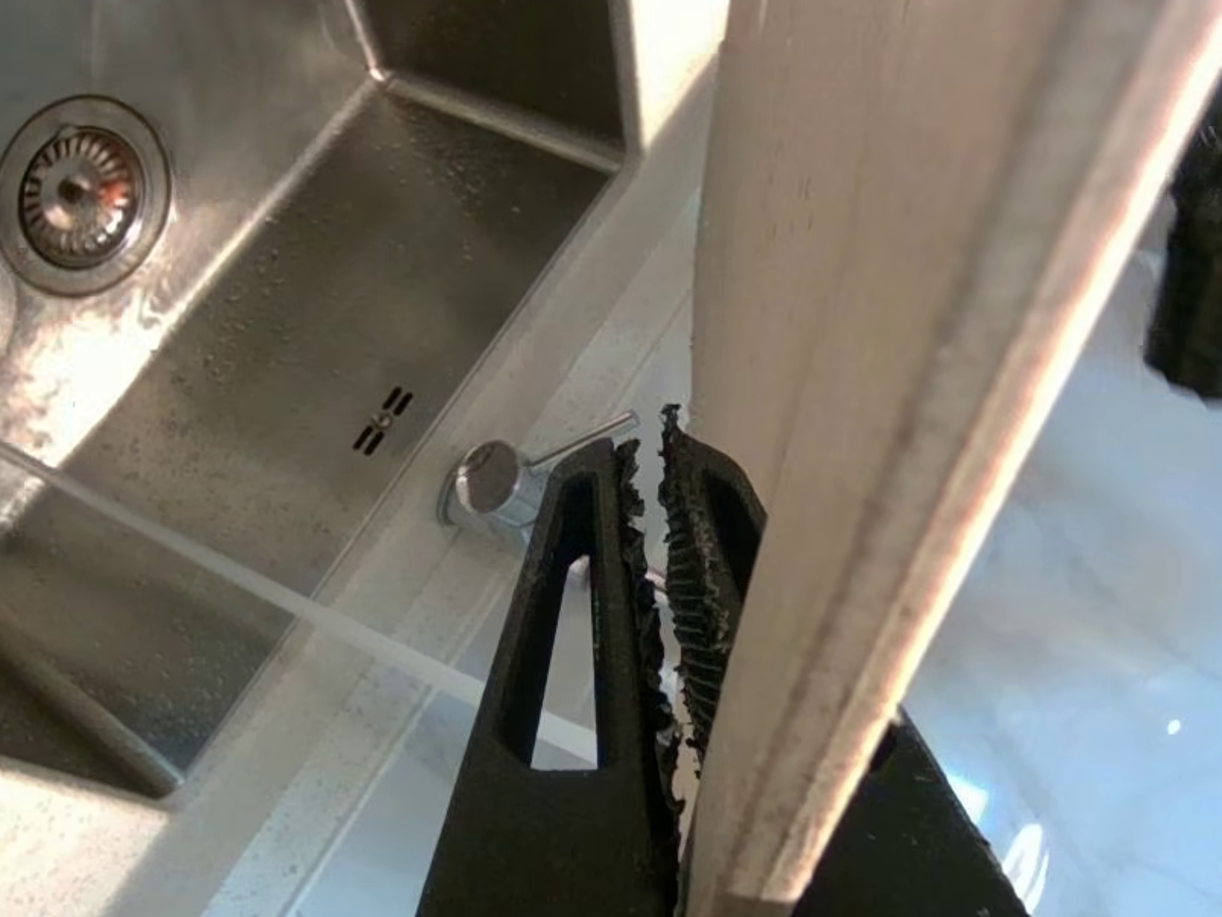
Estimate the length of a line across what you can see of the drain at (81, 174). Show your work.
True size ~ 11.2 cm
Edge pixels: (81, 98), (81, 294)
Size in pixels = 294 - 98 = 196 px
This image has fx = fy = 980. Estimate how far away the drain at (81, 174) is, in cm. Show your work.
Depth = focal length * true size / size in pixels = 980 * 11.2 / 196 = 56.0 cm
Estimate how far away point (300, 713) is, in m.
0.589
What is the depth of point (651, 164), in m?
0.686
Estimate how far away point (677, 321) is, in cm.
72.4
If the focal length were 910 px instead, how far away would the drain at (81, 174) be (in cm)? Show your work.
Depth = focal length * true size / size in pixels = 910 * 11.2 / 196 = 52.0 cm
